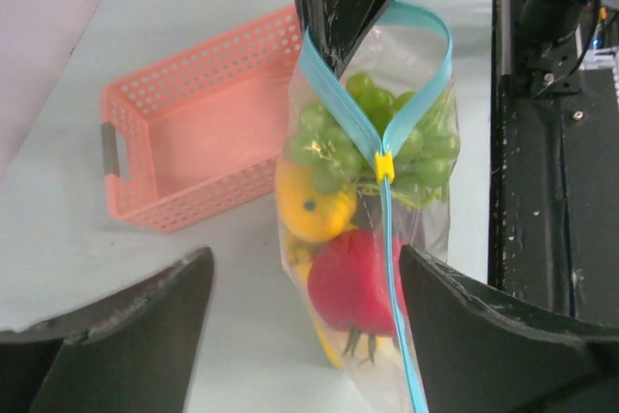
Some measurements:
| tool tip to the light blue zipper (mm) | 79 |
